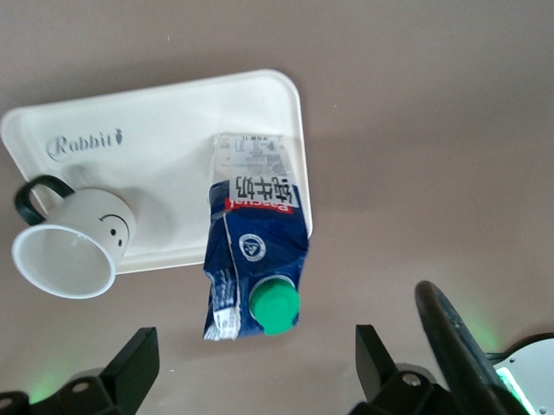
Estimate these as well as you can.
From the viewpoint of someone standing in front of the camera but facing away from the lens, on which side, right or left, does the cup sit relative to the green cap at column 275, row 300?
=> left
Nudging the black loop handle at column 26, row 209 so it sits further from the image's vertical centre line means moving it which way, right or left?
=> left
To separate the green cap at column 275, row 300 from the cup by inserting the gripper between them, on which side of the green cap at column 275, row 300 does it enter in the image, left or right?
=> left
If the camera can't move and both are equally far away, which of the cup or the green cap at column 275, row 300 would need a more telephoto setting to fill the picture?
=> the green cap
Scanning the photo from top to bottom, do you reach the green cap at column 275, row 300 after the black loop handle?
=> yes
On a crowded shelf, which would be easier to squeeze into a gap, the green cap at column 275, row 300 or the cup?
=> the green cap
